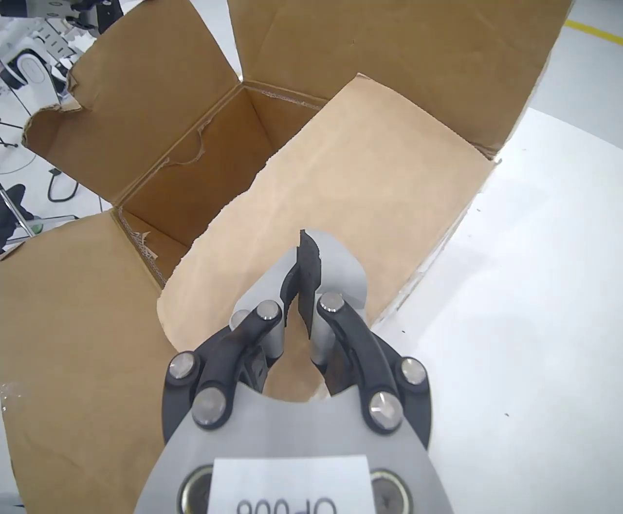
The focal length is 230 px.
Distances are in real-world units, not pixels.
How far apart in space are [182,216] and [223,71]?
20.0cm

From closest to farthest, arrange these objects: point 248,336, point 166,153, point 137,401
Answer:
point 248,336, point 137,401, point 166,153

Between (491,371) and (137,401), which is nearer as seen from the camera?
(137,401)

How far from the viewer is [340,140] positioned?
175mm

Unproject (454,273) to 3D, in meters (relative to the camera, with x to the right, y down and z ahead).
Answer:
(0.194, 0.029, 0.280)

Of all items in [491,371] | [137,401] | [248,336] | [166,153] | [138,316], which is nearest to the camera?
[248,336]

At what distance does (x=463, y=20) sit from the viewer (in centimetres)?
12.0

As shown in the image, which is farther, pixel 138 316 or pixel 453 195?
pixel 138 316

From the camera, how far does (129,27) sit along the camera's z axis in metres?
0.210

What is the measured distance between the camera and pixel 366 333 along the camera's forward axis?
7.6 centimetres

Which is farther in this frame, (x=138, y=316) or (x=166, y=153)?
(x=166, y=153)

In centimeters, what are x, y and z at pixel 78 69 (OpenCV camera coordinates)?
(-21.0, -17.5, 20.6)

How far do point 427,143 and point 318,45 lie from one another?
13.3cm

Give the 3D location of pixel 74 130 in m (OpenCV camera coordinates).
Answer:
(-0.222, -0.120, 0.220)

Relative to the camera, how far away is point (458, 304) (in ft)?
0.872

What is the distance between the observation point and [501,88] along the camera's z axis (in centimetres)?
12.8

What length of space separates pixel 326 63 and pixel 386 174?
128 millimetres

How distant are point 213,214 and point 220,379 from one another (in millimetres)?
352

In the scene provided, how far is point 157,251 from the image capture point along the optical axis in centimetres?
26.3

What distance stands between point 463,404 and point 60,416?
336mm

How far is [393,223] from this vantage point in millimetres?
151

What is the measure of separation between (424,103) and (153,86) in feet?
0.900

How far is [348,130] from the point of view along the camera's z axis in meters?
0.176
